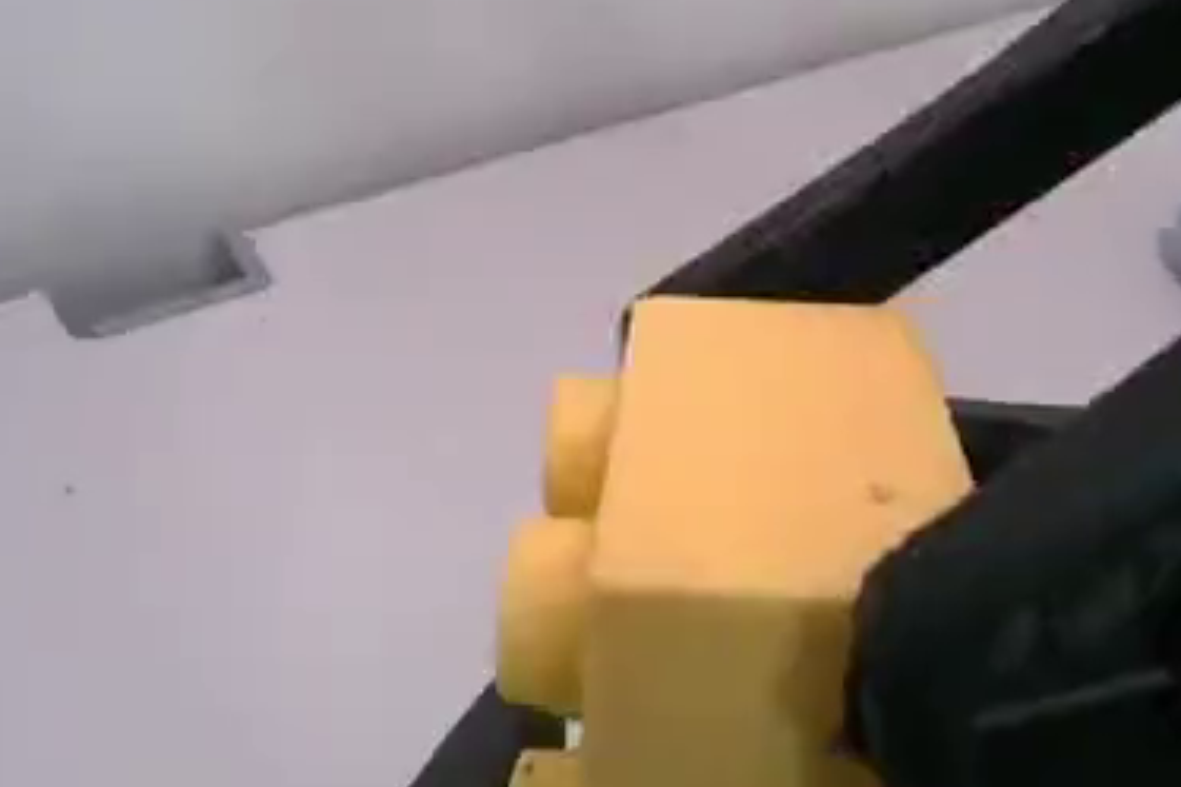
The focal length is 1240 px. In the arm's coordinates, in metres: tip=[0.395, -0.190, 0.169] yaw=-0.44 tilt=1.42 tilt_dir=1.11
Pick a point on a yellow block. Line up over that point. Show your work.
Yellow block: at (765, 542)
Going straight down, the gripper lands at: (718, 713)
Gap right in the image ≈ -0.004 m
Gap up in the image ≈ -0.018 m, after correcting for the viewing angle (in raw pixels, the point is above the landing spot)
Image right, in the arm's axes = (cos(yaw), sin(yaw)) = (cos(-0.44), sin(-0.44)) = (0.905, -0.426)
Image up, in the arm's axes = (-sin(yaw), cos(yaw)) = (0.426, 0.905)
Move = gap right × image right + gap up × image up = -0.004 × (0.905, -0.426) + (-0.018) × (0.426, 0.905) = (-0.011, -0.015) m
New position = tip + move = (0.395, -0.190) + (-0.011, -0.015) = (0.384, -0.205) m
Distance to move = √((-0.011)² + (-0.015)²) = 0.019 m
Already lined up (within 0.02 m)? 0.019 < 0.02, so yes
